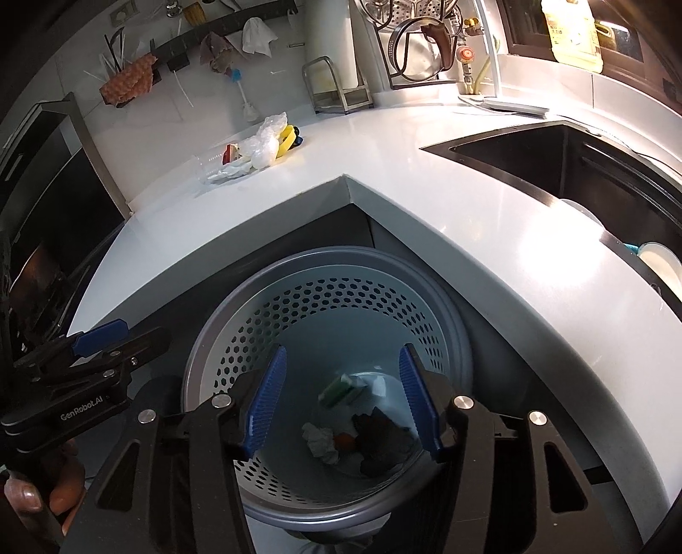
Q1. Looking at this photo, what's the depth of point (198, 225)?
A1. Roughly 28.0 centimeters from the viewpoint.

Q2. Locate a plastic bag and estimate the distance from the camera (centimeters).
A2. (267, 141), 32.9 centimeters

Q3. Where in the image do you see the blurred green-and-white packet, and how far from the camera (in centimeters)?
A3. (341, 390), 38.7 centimeters

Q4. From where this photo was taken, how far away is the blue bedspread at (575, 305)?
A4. The camera can't see the blue bedspread from here.

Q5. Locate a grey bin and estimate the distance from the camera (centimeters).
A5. (299, 307), 32.4 centimeters

